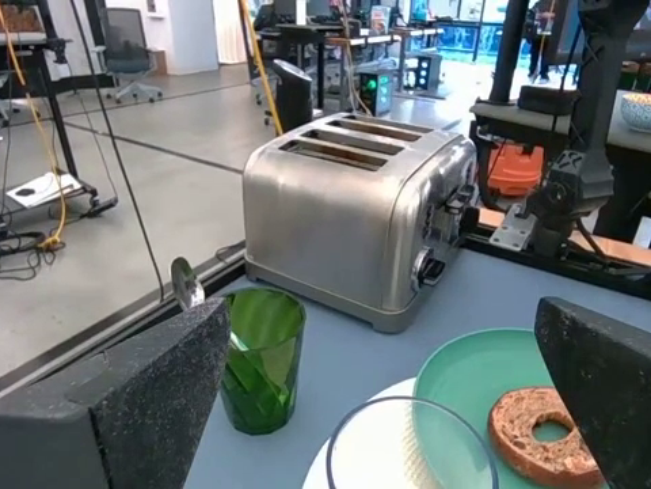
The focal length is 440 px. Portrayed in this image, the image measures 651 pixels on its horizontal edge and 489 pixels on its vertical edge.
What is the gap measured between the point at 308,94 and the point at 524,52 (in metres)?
0.824

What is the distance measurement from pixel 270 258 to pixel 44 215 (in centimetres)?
295.8

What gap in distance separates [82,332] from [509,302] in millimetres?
1882

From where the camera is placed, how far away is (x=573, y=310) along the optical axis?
3.59 inches

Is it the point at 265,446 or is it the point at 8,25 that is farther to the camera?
the point at 8,25

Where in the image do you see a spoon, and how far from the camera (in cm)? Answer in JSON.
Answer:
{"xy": [185, 283], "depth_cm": 36.6}

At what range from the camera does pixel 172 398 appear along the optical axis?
81mm

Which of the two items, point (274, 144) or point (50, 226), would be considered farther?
point (50, 226)

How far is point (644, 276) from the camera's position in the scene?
2.055 feet

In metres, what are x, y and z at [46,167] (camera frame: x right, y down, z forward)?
(-2.135, -0.588, 3.444)

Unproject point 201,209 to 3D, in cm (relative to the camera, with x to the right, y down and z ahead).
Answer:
(-84.9, -23.7, 306.3)

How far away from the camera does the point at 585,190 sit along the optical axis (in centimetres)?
59.2

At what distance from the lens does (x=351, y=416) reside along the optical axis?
0.244 m

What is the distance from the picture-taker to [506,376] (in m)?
0.472

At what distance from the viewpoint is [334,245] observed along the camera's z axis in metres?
0.537

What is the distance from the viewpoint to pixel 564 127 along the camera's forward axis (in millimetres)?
929

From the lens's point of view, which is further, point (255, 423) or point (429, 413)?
point (255, 423)

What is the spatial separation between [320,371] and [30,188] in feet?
10.761
